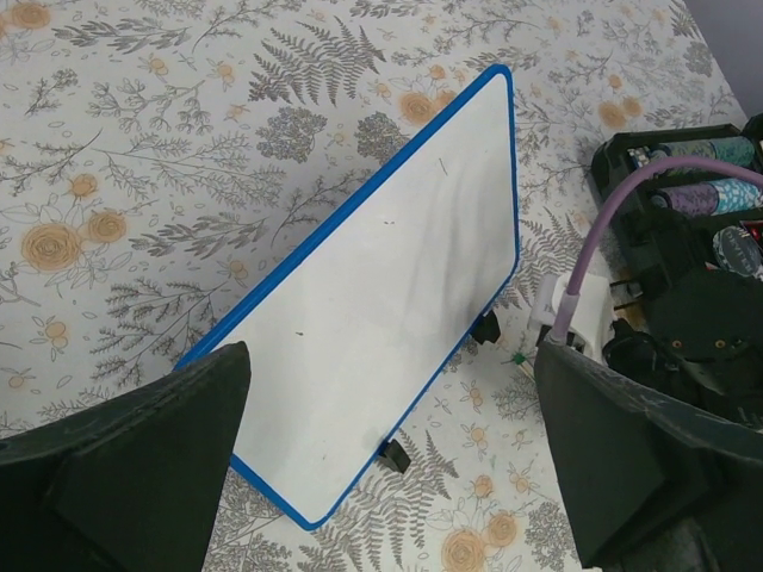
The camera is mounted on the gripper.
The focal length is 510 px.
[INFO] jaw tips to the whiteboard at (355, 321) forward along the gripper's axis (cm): 10.6
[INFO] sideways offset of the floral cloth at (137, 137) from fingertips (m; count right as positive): -0.220
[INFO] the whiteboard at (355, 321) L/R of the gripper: left
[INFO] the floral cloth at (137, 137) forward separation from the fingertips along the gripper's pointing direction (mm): 297
